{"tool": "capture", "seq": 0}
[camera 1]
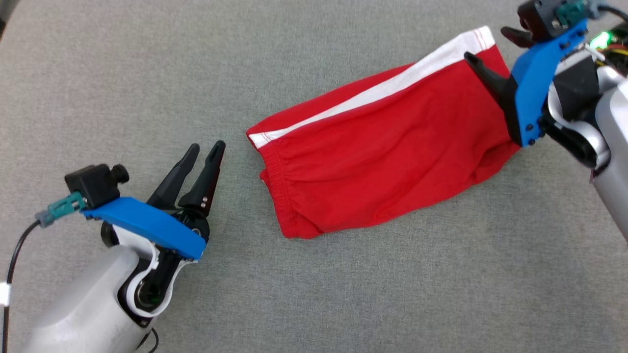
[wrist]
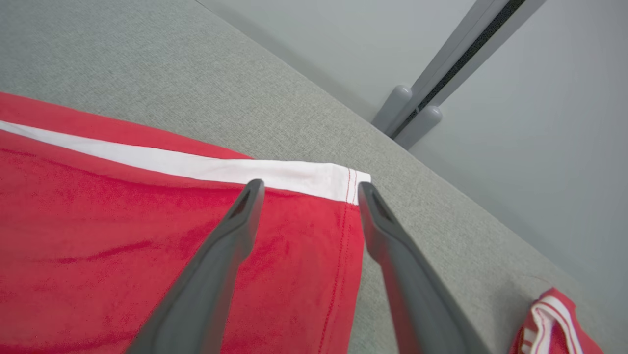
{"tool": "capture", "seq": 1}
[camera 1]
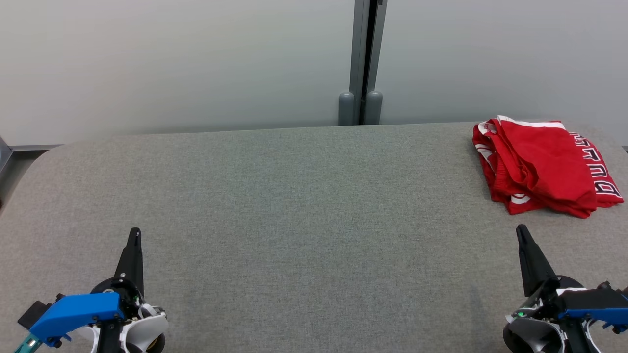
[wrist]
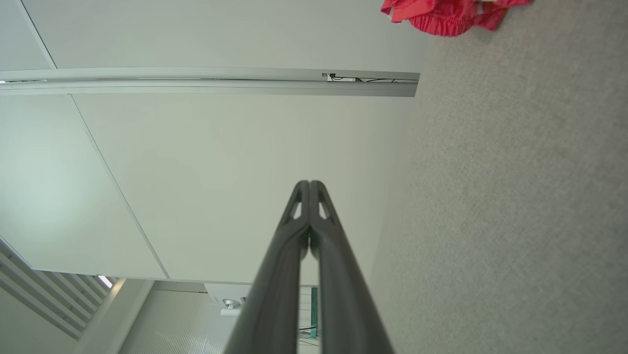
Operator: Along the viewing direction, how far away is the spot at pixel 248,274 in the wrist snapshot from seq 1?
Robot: 118.1 cm.
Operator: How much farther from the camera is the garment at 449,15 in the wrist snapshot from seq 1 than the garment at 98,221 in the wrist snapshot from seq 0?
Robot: 3.9 cm.
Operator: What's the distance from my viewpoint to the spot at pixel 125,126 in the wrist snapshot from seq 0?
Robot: 18.2 cm.
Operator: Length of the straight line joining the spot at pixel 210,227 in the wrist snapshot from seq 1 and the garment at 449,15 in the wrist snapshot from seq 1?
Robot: 103.3 cm.
